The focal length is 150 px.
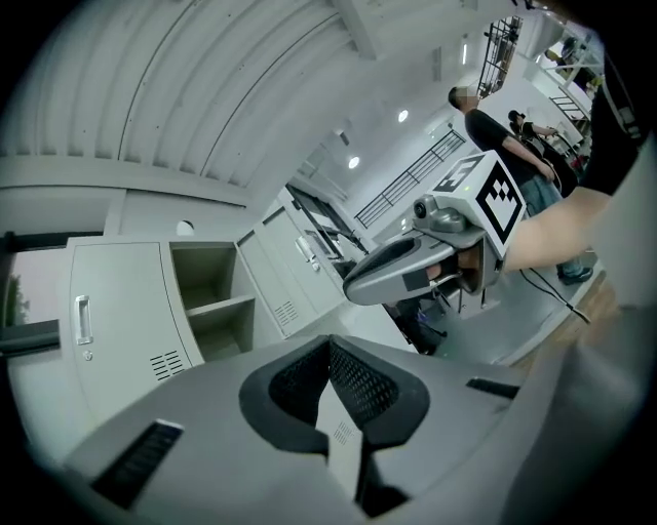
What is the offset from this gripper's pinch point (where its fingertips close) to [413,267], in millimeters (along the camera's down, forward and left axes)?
(-47, 9, -62)

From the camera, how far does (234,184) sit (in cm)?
141.1

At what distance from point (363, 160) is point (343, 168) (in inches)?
40.10

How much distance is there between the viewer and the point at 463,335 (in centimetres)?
128.6

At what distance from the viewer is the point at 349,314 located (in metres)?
0.856

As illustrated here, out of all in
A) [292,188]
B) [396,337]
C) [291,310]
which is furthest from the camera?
[292,188]

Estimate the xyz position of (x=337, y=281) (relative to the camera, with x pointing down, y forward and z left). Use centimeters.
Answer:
(7.2, 48.8, -3.0)

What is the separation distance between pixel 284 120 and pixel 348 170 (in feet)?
17.151

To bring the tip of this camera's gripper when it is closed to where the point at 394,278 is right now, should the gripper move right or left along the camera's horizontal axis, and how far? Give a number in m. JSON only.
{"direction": "right", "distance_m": 0.049}

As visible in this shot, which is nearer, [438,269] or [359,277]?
[438,269]

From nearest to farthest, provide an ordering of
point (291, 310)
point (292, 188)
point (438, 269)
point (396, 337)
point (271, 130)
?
point (438, 269) < point (291, 310) < point (396, 337) < point (271, 130) < point (292, 188)

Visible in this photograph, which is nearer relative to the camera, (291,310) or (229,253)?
(291,310)

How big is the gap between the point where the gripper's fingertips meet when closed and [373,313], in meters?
0.976

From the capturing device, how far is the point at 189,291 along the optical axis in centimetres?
63.5

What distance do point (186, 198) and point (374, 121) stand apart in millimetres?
5857

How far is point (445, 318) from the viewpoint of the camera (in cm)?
184.3

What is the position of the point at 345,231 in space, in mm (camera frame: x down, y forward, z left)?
(-946, 5236, -607)

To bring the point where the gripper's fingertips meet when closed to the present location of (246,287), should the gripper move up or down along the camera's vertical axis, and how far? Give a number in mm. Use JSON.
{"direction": "down", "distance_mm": 62}

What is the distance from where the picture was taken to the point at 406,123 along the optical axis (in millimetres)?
4662

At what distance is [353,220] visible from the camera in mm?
6189

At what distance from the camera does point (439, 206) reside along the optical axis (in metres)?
0.132

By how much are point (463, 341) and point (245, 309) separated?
196.5cm

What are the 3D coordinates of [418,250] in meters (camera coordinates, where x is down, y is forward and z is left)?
(-0.008, 0.131, -0.083)

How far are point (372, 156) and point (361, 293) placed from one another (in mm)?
7073

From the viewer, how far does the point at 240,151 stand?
115.8 centimetres

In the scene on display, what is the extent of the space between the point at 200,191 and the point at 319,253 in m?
1.309

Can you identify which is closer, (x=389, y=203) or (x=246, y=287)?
(x=246, y=287)
